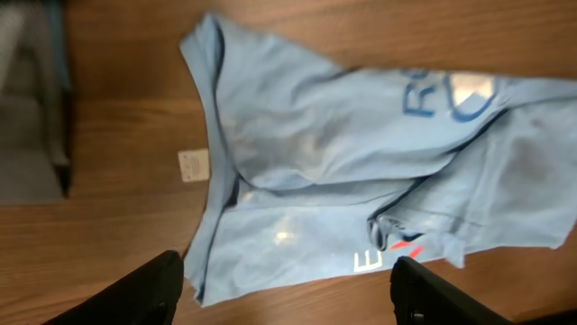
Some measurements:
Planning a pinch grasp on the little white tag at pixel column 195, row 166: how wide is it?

About 24 millimetres.

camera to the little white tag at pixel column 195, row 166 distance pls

About 242 millimetres.

